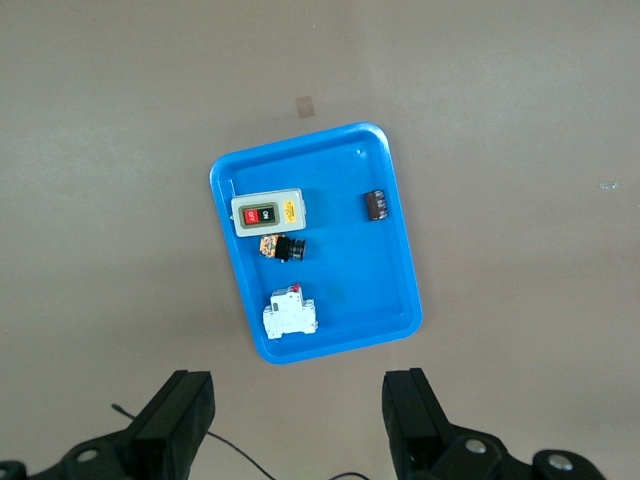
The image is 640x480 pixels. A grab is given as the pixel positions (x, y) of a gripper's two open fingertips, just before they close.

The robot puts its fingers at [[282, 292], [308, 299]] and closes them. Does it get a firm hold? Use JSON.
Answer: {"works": false, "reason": "too_narrow"}

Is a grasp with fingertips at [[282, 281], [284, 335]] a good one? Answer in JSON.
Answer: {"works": true}

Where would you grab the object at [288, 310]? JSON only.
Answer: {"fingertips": [[262, 305], [317, 303]]}

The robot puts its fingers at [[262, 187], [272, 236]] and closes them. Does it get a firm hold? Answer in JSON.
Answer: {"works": true}

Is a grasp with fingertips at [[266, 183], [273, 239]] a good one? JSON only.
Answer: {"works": true}

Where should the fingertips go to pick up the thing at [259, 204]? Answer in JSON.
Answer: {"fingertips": [[267, 184], [274, 237]]}

